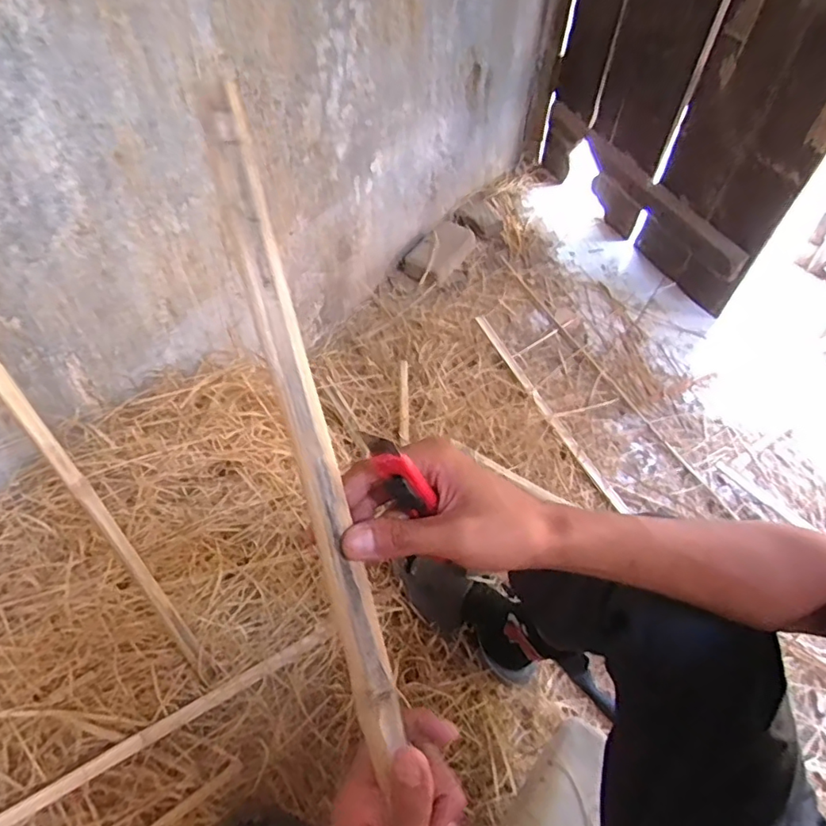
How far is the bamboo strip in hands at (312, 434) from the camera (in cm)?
30.5
